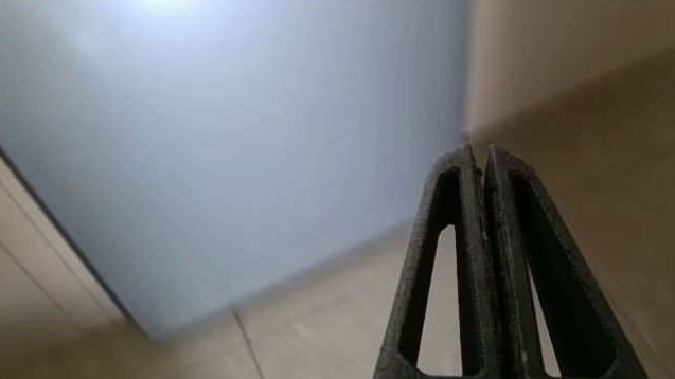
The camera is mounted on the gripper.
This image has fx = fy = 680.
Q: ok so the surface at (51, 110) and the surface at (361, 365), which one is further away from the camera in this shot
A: Of the surface at (51, 110) and the surface at (361, 365), the one with the larger depth is the surface at (361, 365).
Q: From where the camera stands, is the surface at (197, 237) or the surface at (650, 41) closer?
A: Comparing the surface at (197, 237) with the surface at (650, 41), the nearer to the camera is the surface at (197, 237).
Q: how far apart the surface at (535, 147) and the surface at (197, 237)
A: Going straight from the surface at (535, 147) to the surface at (197, 237) covers 72.8 cm.
